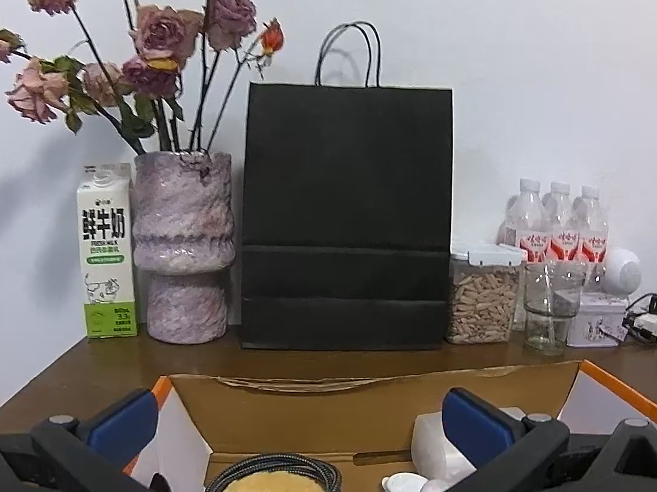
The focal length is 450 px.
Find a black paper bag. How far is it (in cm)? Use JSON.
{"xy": [345, 239], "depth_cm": 53.4}
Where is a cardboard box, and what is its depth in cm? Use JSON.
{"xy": [356, 425], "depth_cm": 31.3}
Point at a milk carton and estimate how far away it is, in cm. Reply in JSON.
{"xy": [109, 314], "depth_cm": 56.6}
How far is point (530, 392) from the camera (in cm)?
31.5
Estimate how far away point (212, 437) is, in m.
0.31
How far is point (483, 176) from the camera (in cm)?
62.6
